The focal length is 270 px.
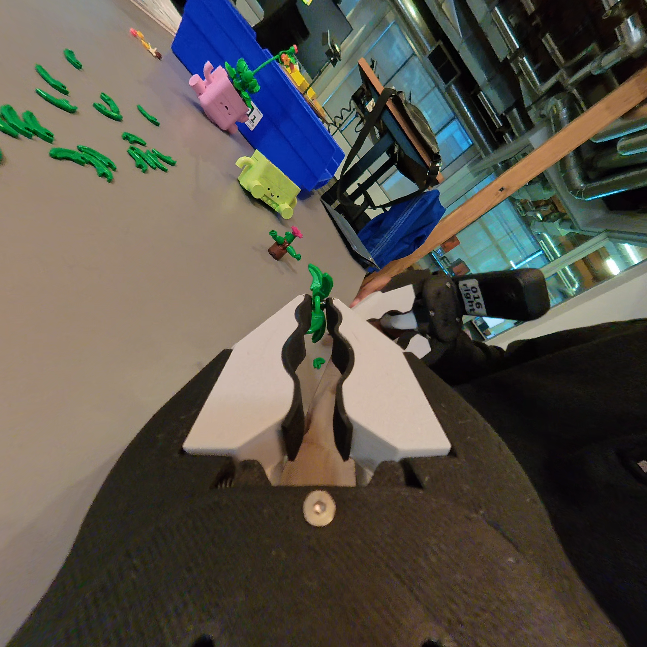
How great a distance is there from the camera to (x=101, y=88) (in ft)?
0.719

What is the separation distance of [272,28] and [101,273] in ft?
7.707

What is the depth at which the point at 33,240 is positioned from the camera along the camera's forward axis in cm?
11.9

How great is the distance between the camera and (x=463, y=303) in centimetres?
29.7

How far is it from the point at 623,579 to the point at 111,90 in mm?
480

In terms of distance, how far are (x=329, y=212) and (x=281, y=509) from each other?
25.28 inches

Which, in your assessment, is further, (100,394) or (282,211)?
(282,211)

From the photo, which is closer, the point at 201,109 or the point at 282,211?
the point at 282,211

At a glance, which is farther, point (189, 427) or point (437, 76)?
point (437, 76)

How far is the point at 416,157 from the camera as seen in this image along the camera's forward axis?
4.984ft

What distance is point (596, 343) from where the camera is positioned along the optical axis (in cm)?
27.6

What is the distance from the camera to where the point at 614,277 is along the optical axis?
7.935ft

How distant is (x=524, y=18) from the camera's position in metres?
3.078

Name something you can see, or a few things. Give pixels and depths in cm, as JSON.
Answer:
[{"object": "blue cloth bag", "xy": [402, 227], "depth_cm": 196.1}, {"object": "wooden beam", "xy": [525, 168], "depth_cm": 230.8}, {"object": "grey worktop", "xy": [105, 280], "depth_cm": 13.3}, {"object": "blue plastic bin", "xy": [280, 115], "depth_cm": 42.3}, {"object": "black bag", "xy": [419, 123], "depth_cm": 143.0}]

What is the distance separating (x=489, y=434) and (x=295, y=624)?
0.056 m

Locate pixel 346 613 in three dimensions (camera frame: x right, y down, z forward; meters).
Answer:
(0.003, 0.042, 0.039)

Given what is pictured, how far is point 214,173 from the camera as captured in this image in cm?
29.2

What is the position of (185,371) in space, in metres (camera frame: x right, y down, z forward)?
(-0.071, 0.025, 0.139)
